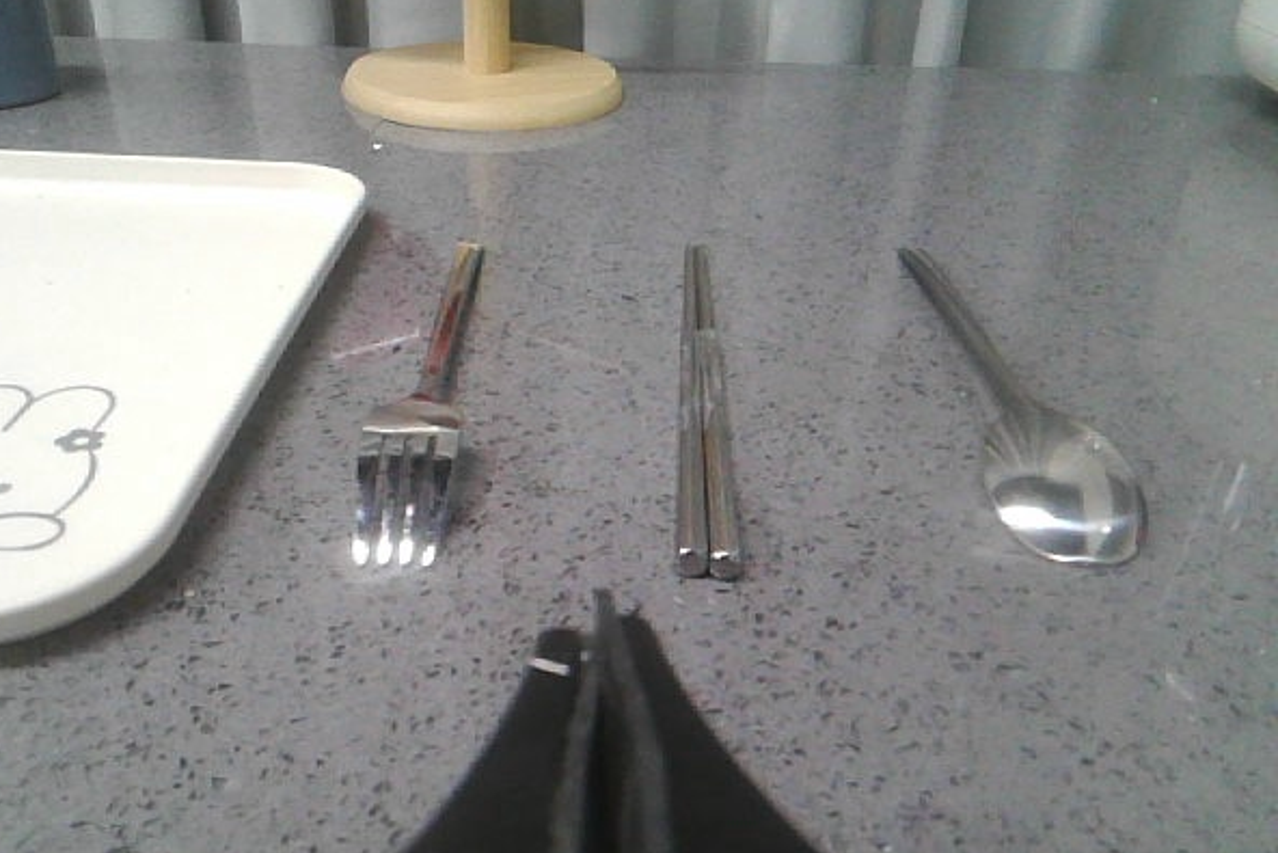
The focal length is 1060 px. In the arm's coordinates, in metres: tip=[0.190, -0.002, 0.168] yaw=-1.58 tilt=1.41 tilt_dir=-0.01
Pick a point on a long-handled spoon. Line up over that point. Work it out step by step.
Long-handled spoon: pixel (1026, 428)
Going straight down, the gripper lands: below the picture
Error right in the picture: about 0.115 m
Error up in the picture: about 0.167 m
Picture right, in the arm's axes = (cos(yaw), sin(yaw)) = (cos(-1.58), sin(-1.58)) = (-0.009, -1.000)
Picture up, in the arm's axes = (-sin(yaw), cos(yaw)) = (1.000, -0.009)
Move = error right * picture right + error up * picture up = 0.115 * (-0.009, -1.000) + 0.167 * (1.000, -0.009) = (0.166, -0.117) m
Goal = tip + move = (0.190, -0.002) + (0.166, -0.117) = (0.356, -0.119) m
Length of the move = sqrt(0.166^2 + (-0.117)^2) = 0.203 m
Lined up before the move (within 0.02 m)? 0.203 >= 0.02, so no
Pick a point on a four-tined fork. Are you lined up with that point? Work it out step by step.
Four-tined fork: pixel (419, 428)
Going straight down, the gripper lands: below the picture
Error right in the picture: about -0.043 m
Error up in the picture: about 0.133 m
Picture right, in the arm's axes = (cos(yaw), sin(yaw)) = (cos(-1.58), sin(-1.58)) = (-0.009, -1.000)
Picture up, in the arm's axes = (-sin(yaw), cos(yaw)) = (1.000, -0.009)
Move = error right * picture right + error up * picture up = -0.043 * (-0.009, -1.000) + 0.133 * (1.000, -0.009) = (0.133, 0.042) m
Goal = tip + move = (0.190, -0.002) + (0.133, 0.042) = (0.323, 0.040) m
Length of the move = sqrt(0.133^2 + 0.042^2) = 0.139 m
Lined up (within 0.02 m)? 0.139 >= 0.02, so no
